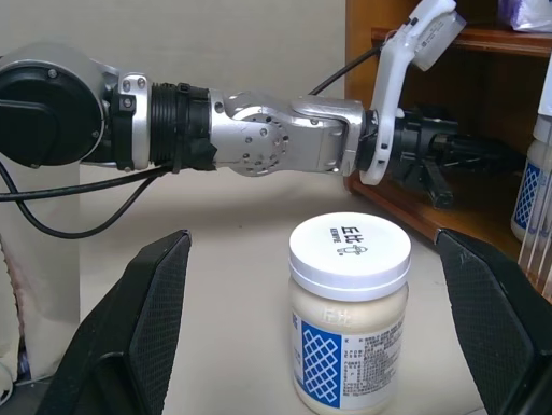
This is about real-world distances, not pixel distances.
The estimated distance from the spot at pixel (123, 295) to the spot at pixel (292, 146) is 24.1 centimetres.
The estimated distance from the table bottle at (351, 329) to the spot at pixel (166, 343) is 11.8 centimetres.
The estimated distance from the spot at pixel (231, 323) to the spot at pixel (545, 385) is 23.7 centimetres.
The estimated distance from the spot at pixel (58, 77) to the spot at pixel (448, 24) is 24.0 centimetres.
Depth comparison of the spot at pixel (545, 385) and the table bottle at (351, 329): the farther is the table bottle at (351, 329).
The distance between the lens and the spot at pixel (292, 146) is 30.8 centimetres.
